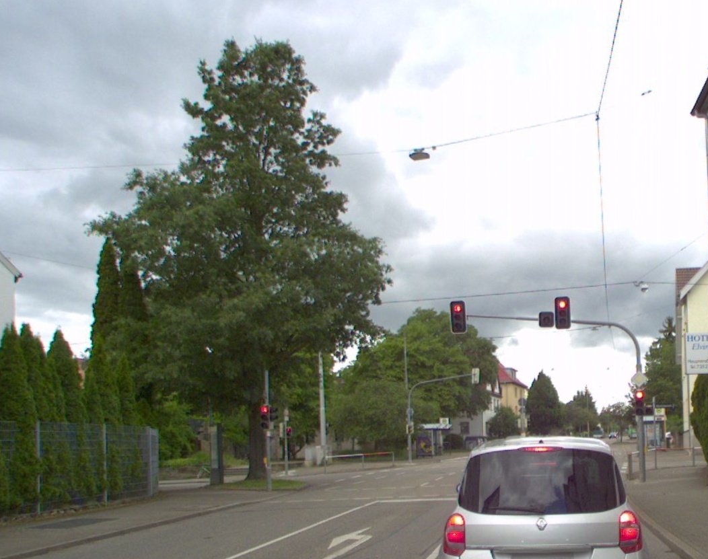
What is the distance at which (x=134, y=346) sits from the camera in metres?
27.3

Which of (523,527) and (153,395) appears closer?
(523,527)

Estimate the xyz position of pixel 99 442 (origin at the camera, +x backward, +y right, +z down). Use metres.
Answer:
(-18.80, -6.31, 4.28)

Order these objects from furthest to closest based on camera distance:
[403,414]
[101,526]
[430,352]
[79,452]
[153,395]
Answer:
[430,352], [403,414], [153,395], [79,452], [101,526]

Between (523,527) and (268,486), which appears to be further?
(268,486)

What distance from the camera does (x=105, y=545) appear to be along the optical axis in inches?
487

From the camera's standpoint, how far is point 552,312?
20.7 m

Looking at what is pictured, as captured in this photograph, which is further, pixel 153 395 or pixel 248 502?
pixel 153 395

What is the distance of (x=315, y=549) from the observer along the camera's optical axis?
949 cm

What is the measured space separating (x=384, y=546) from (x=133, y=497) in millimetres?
13944

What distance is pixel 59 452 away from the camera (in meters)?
17.4

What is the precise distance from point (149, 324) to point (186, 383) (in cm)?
267

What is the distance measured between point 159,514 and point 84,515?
1618mm

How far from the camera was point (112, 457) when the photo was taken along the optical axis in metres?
19.2

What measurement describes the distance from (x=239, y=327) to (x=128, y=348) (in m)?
6.57

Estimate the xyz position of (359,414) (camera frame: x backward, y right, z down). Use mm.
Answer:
(-51664, 517, 10162)

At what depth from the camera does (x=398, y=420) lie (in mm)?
49258

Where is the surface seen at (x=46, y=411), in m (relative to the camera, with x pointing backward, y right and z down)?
(-17.21, -6.75, 3.14)

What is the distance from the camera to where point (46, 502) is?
16.6 metres

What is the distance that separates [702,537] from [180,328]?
19505 millimetres

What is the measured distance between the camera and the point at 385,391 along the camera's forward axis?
52690 mm

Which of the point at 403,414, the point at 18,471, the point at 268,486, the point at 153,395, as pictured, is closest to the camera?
the point at 18,471

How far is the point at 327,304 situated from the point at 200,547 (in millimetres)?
16919
